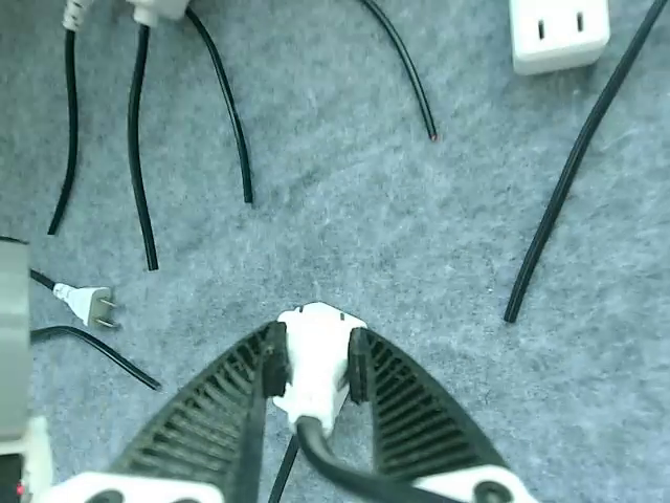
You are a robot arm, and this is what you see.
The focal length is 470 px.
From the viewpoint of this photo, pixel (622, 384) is 0.167 meters away.
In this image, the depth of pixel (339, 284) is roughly 0.216 meters.
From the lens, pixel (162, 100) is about 0.263 meters away.
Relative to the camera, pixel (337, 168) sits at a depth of 0.215 meters.
